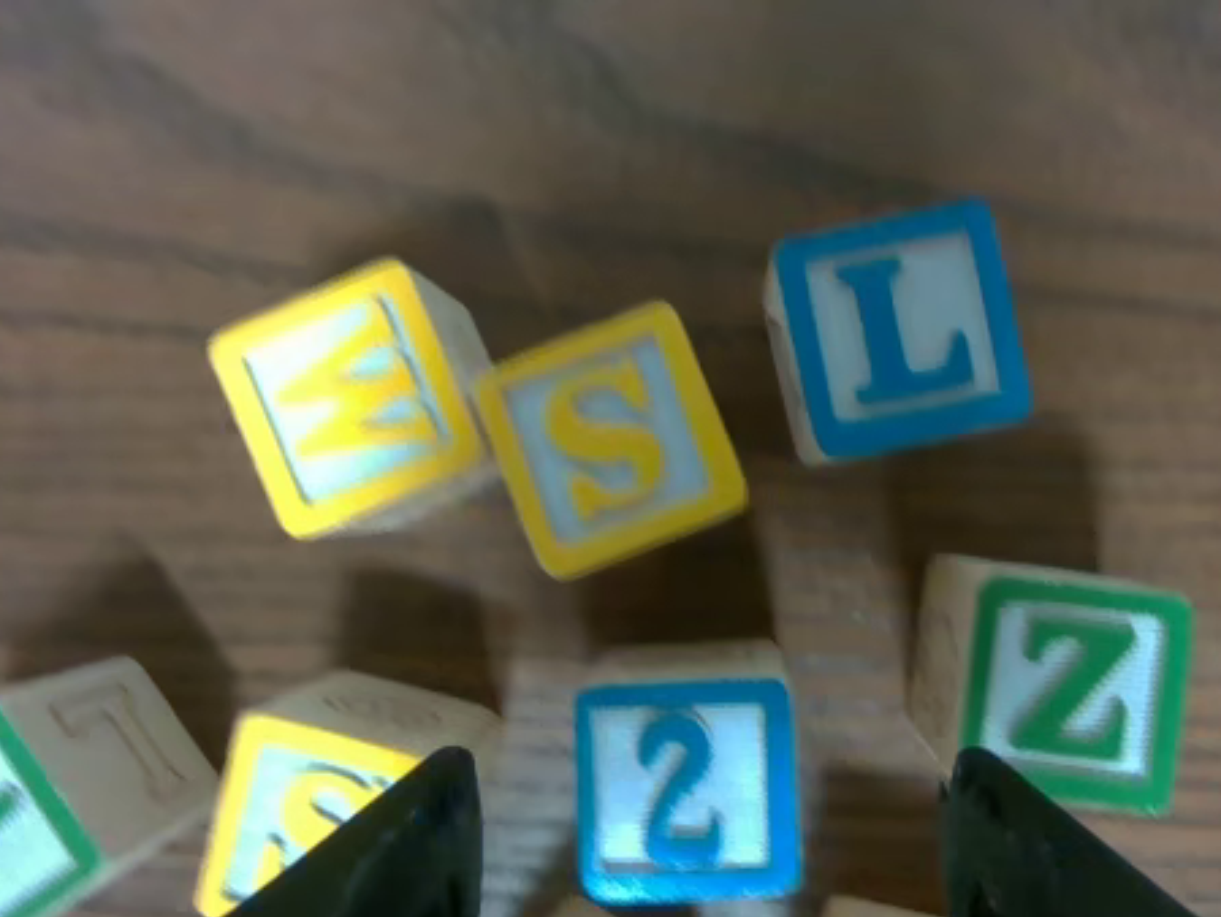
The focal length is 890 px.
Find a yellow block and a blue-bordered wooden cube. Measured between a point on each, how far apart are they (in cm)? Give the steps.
Yellow block: at (598, 408), depth: about 12.0 cm
Blue-bordered wooden cube: at (888, 294), depth: about 11.9 cm
Offset across the image: about 4.2 cm
Depth offset = 12.0 - 11.9 = 0.1 cm
Straight-line distance = sqrt(offset across the image^2 + depth offset^2) = sqrt(4.2^2 + 0.1^2) = 4.2 cm
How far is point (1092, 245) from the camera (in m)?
0.148
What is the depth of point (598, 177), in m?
0.150
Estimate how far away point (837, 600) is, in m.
0.149
